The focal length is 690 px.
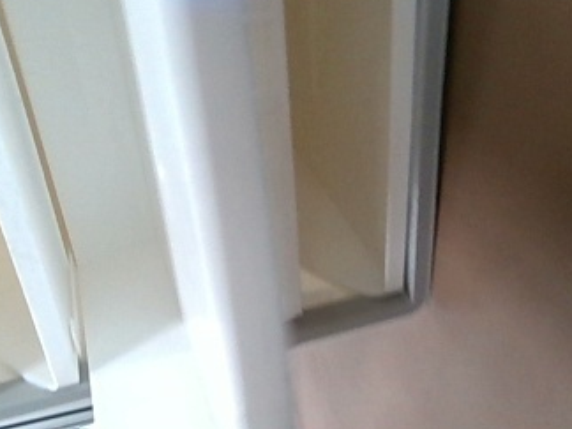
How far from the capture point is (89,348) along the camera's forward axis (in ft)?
1.204

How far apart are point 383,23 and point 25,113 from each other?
0.179 m

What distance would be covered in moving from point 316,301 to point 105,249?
13.3 cm

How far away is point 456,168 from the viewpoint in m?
0.357

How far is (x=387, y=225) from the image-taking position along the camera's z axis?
40.0 centimetres

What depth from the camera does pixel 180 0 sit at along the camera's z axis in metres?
0.104

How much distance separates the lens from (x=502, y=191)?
31.8 cm

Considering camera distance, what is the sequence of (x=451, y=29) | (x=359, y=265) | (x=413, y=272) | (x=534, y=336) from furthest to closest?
(x=359, y=265)
(x=413, y=272)
(x=451, y=29)
(x=534, y=336)

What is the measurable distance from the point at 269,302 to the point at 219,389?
0.96 inches

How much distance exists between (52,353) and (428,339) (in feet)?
0.740

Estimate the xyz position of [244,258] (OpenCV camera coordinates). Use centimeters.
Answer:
(-0.7, 0.8, 12.3)

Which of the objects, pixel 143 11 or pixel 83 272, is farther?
pixel 83 272

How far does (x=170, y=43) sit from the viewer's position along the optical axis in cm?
10.7

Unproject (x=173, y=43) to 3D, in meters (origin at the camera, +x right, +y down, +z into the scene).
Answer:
(-0.017, -0.026, 0.107)

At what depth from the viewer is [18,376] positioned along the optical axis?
366 millimetres

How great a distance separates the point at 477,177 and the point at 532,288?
63 millimetres

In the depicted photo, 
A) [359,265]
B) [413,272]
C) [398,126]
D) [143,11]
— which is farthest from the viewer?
[359,265]

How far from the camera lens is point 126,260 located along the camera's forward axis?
0.410 metres

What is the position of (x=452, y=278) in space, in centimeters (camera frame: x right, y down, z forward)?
(9.4, 3.6, 38.2)

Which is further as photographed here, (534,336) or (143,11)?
(534,336)

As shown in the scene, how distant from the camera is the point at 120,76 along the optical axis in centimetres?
35.9

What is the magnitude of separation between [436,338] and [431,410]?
2.33 inches

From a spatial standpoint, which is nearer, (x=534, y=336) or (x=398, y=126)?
(x=534, y=336)
